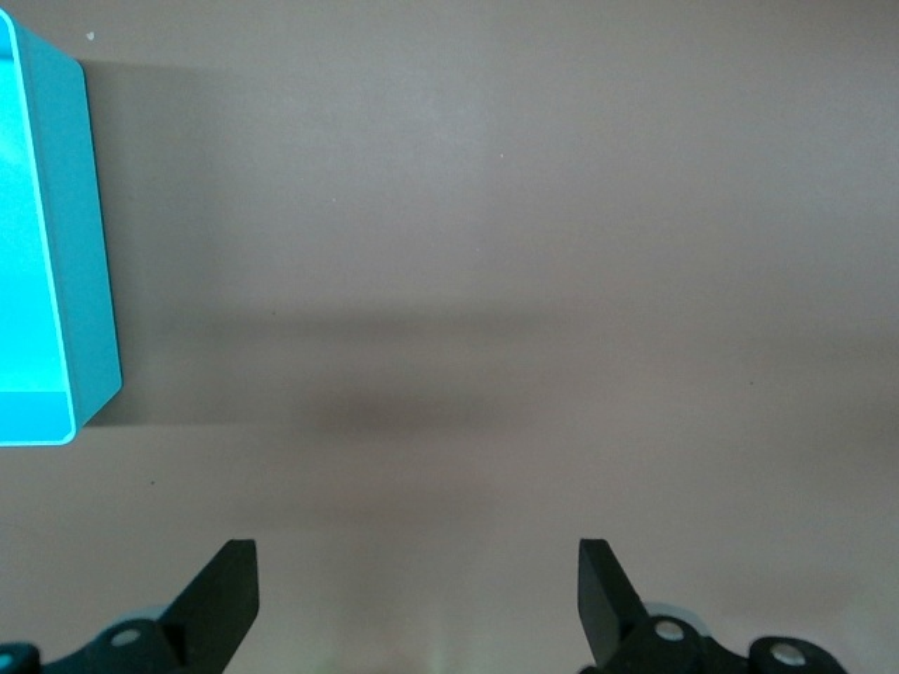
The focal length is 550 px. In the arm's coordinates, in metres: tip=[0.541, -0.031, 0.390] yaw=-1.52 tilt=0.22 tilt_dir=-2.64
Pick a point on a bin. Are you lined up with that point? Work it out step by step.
Bin: at (86, 281)
Where the gripper would land: (404, 295)
Error right in the picture ≈ -0.271 m
Error up in the picture ≈ 0.033 m
Picture right, in the arm's axes = (cos(yaw), sin(yaw)) = (cos(-1.52), sin(-1.52)) = (0.051, -0.999)
Picture up, in the arm's axes = (-sin(yaw), cos(yaw)) = (0.999, 0.051)
Move = error right × picture right + error up × picture up = -0.271 × (0.051, -0.999) + 0.033 × (0.999, 0.051) = (0.019, 0.272) m
Target = tip + move = (0.541, -0.031) + (0.019, 0.272) = (0.560, 0.241) m
Length of the move = √(0.019² + 0.272²) = 0.273 m
Lined up (within 0.02 m)? 0.273 ≥ 0.02, so no
